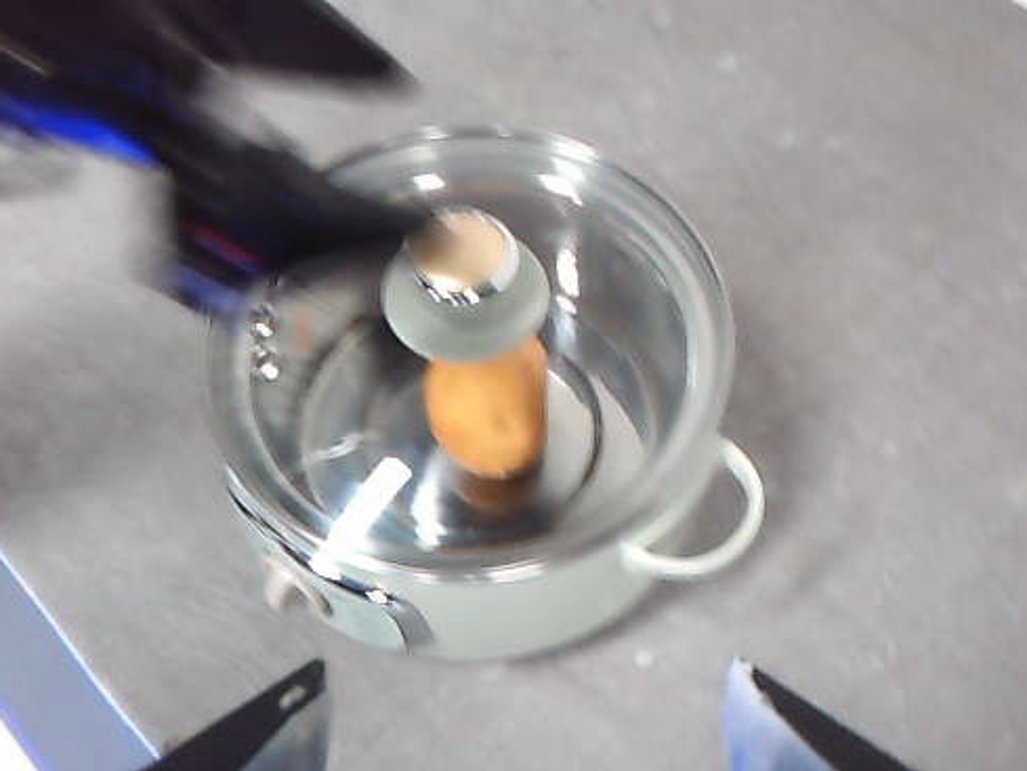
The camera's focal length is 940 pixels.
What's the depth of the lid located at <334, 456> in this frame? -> 52.0 centimeters
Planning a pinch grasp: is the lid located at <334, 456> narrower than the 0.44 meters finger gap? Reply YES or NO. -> YES
